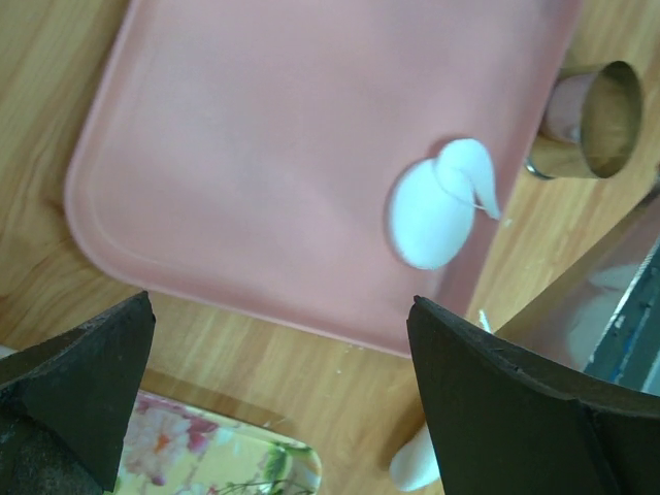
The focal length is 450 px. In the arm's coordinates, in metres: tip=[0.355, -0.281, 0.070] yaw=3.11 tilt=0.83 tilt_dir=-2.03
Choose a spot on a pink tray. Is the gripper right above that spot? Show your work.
Pink tray: pixel (274, 103)
Spot straight below the gripper: (227, 270)
Offset right in the picture ~ 0.022 m
Offset up in the picture ~ 0.074 m
Picture right, in the arm's axes = (cos(yaw), sin(yaw)) = (cos(3.11), sin(3.11)) = (-1.000, 0.032)
Picture up, in the arm's axes = (-sin(yaw), cos(yaw)) = (-0.032, -1.000)
Move = offset right * picture right + offset up * picture up = 0.022 * (-1.000, 0.032) + 0.074 * (-0.032, -1.000) = (-0.024, -0.073) m
New position = tip + move = (0.355, -0.281) + (-0.024, -0.073) = (0.331, -0.354) m
Distance to move = sqrt((-0.024)**2 + (-0.073)**2) = 0.077 m
Lined up (within 0.02 m)? 0.077 >= 0.02, so no
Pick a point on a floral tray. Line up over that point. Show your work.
Floral tray: pixel (195, 453)
Spot straight below the gripper: (227, 270)
Offset right in the picture ~ -0.017 m
Offset up in the picture ~ -0.087 m
Picture right, in the arm's axes = (cos(yaw), sin(yaw)) = (cos(3.11), sin(3.11)) = (-1.000, 0.032)
Picture up, in the arm's axes = (-sin(yaw), cos(yaw)) = (-0.032, -1.000)
Move = offset right * picture right + offset up * picture up = -0.017 * (-1.000, 0.032) + (-0.087) * (-0.032, -1.000) = (0.020, 0.086) m
New position = tip + move = (0.355, -0.281) + (0.020, 0.086) = (0.375, -0.195) m
Distance to move = sqrt(0.020**2 + 0.086**2) = 0.088 m
Lined up before moving (within 0.02 m)? 0.088 >= 0.02, so no
